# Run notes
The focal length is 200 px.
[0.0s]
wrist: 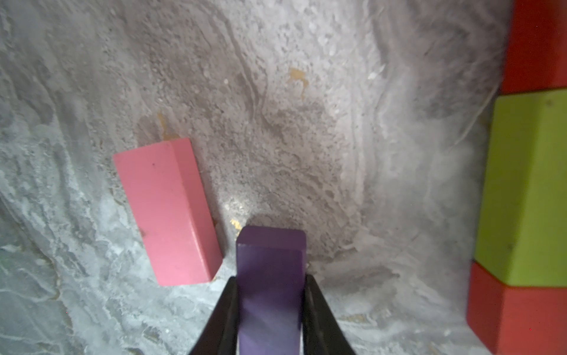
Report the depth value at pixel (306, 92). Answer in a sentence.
Pixel (306, 92) appears at a camera distance of 8 centimetres.
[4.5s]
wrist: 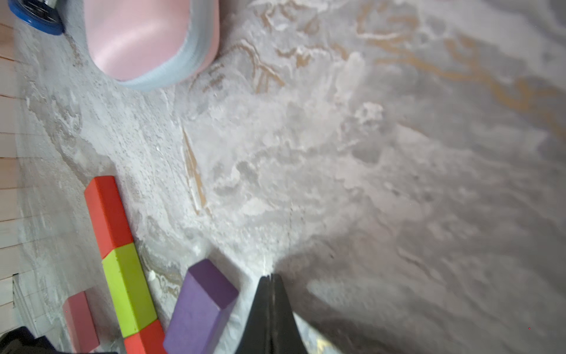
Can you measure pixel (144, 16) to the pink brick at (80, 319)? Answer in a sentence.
The distance from pixel (144, 16) to the pink brick at (80, 319) is 30 centimetres.
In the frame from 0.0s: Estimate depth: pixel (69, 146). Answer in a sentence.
In camera coordinates, pixel (69, 146) has a depth of 10 centimetres.
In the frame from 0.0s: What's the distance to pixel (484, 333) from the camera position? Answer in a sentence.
Pixel (484, 333) has a depth from the camera of 8 centimetres.
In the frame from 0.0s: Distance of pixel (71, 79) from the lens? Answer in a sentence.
The camera is separated from pixel (71, 79) by 9 centimetres.
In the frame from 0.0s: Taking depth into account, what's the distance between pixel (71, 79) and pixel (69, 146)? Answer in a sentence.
In the real scene, pixel (71, 79) and pixel (69, 146) are separated by 3 centimetres, point to point.
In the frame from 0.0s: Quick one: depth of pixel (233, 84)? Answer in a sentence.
Seen from the camera, pixel (233, 84) lies at a depth of 8 centimetres.
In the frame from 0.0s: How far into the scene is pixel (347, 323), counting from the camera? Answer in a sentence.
The camera sees pixel (347, 323) at a depth of 10 centimetres.
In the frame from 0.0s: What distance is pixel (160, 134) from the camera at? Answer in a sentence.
Seen from the camera, pixel (160, 134) lies at a depth of 9 centimetres.
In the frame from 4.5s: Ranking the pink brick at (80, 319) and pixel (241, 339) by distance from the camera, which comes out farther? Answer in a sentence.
Of the pair the pink brick at (80, 319) and pixel (241, 339), the one farther out is the pink brick at (80, 319).
